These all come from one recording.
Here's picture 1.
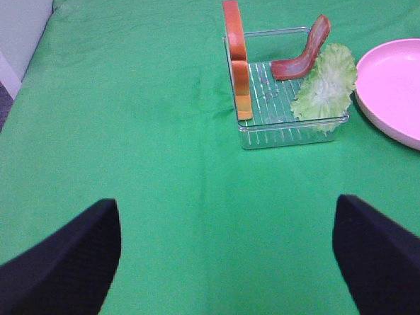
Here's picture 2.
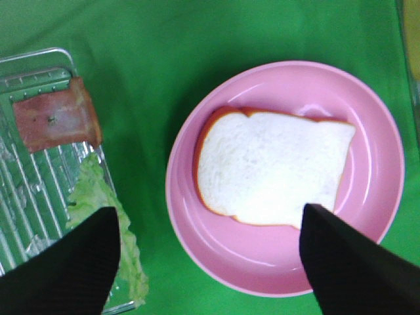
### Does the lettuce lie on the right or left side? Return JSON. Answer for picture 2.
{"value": "left"}

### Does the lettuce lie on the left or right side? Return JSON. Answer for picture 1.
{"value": "right"}

